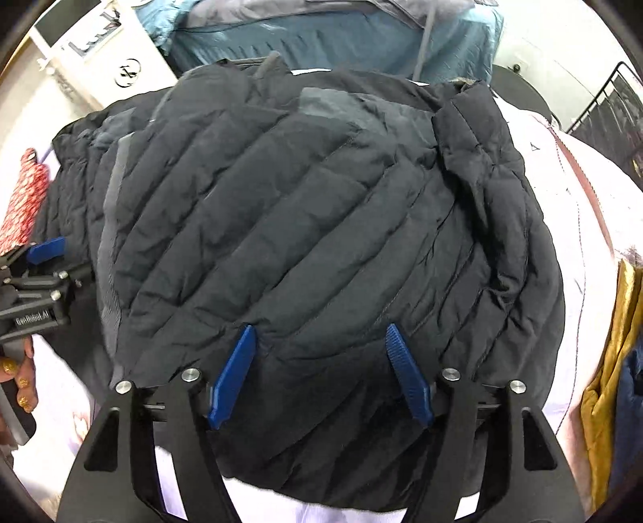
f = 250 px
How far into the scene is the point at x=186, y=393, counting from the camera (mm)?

It's roughly 63 mm from the lens.

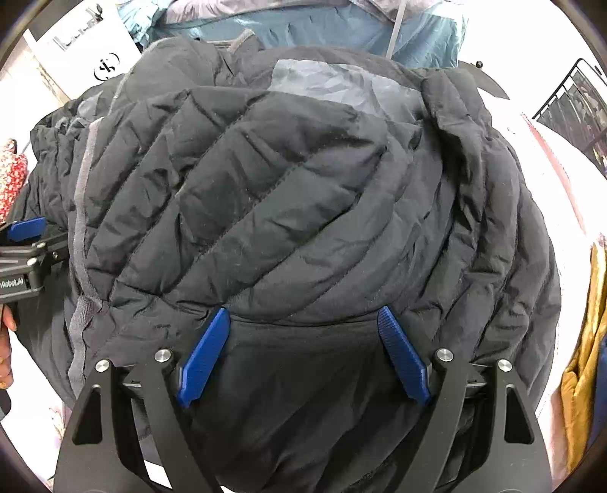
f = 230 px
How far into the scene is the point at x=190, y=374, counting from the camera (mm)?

It's roughly 64 mm from the lens.

